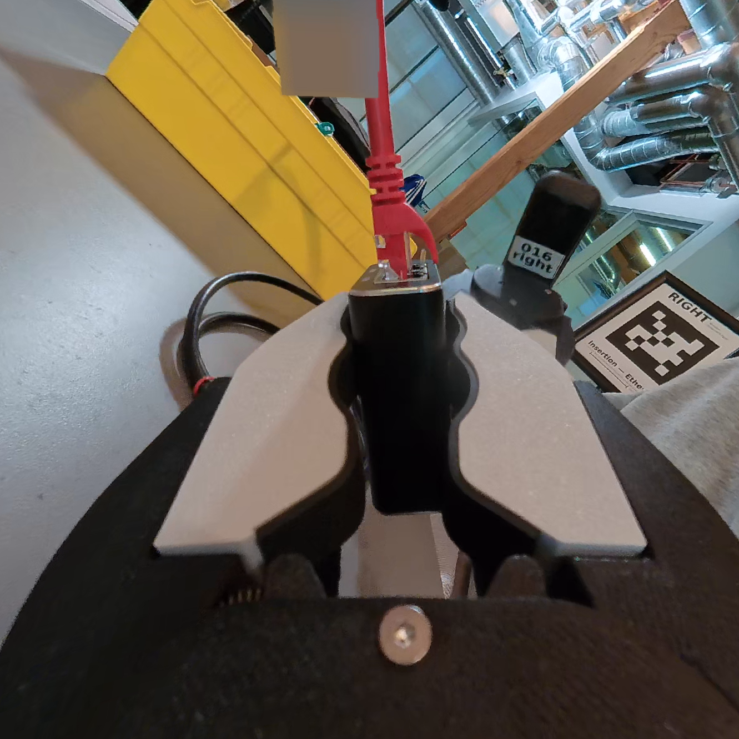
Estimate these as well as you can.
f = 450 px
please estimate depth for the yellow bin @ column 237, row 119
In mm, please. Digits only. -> 361
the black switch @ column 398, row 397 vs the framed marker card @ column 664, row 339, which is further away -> framed marker card
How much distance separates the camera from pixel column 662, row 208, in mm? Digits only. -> 3351
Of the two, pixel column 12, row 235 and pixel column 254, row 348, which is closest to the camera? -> pixel column 12, row 235
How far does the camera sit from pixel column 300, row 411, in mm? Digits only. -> 88
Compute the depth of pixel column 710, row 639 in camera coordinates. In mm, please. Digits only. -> 52
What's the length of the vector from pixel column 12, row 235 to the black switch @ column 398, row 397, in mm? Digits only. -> 162
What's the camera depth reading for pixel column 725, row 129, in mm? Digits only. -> 2149
